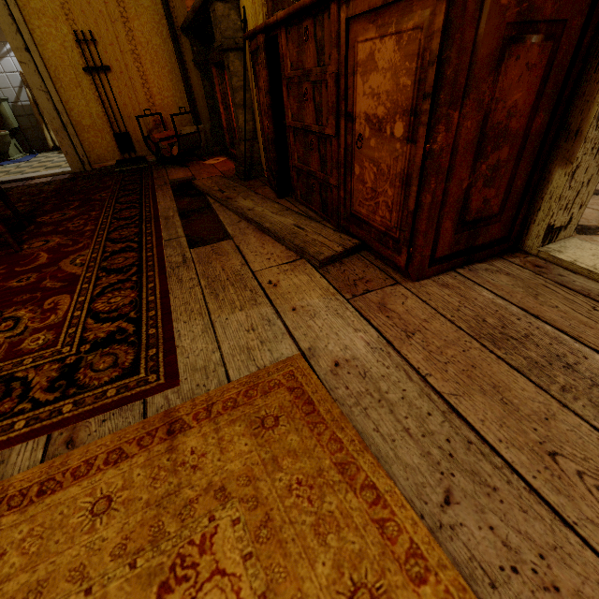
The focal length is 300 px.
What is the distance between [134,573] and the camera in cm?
52

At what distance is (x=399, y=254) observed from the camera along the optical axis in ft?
4.00

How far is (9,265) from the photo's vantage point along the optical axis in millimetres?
1575

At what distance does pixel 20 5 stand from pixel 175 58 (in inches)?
51.6

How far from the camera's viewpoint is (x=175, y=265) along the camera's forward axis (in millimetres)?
1456

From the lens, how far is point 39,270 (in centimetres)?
150

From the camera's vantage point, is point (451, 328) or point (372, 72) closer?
point (451, 328)

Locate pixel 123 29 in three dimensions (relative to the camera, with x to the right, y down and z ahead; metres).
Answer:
(-1.80, -2.76, 3.06)

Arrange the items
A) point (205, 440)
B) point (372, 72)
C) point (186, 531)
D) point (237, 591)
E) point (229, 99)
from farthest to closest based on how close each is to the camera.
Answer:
1. point (229, 99)
2. point (372, 72)
3. point (205, 440)
4. point (186, 531)
5. point (237, 591)

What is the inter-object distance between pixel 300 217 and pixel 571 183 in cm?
117

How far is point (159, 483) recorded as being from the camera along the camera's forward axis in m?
0.64

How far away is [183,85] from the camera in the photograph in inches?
133

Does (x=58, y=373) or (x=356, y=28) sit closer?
(x=58, y=373)

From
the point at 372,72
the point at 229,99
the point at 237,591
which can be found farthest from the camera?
the point at 229,99

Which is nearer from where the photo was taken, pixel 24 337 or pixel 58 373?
pixel 58 373

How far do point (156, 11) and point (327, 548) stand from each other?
4.52 metres

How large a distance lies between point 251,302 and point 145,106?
3.57 meters

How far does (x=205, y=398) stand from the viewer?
80 cm

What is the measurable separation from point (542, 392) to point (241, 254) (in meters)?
1.26

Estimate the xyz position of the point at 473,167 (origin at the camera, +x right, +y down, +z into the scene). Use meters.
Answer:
(0.58, -0.44, 1.00)

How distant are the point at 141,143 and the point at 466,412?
4275mm

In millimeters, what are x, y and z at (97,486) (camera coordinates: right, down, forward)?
(-432, 400, 641)

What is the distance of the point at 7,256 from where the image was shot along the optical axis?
1.67m
